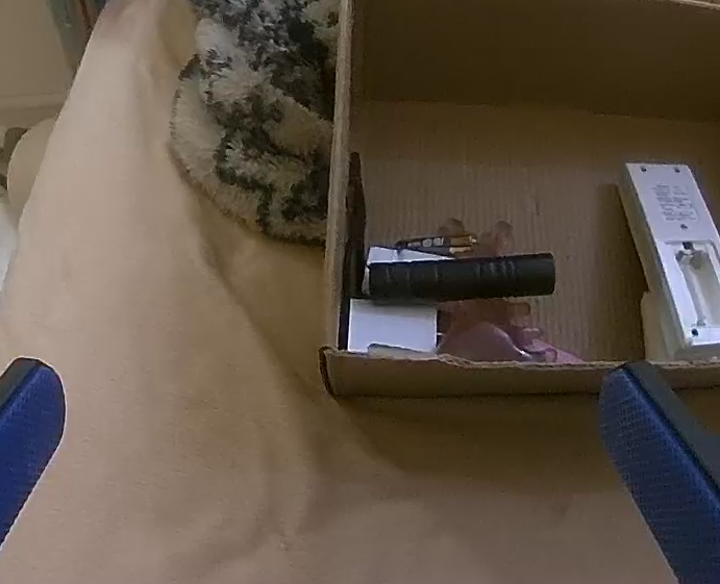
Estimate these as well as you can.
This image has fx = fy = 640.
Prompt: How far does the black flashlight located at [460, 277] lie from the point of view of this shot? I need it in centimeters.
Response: Depth: 29 cm.

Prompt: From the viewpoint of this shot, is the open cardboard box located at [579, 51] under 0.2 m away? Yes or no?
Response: no

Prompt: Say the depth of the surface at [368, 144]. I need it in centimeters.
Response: It's about 36 cm away.

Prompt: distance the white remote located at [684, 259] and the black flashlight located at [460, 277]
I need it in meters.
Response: The distance is about 0.12 m.

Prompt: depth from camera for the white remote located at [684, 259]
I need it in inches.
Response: Around 12 in.

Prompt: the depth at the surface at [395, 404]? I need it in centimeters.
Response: 30 cm from the camera.

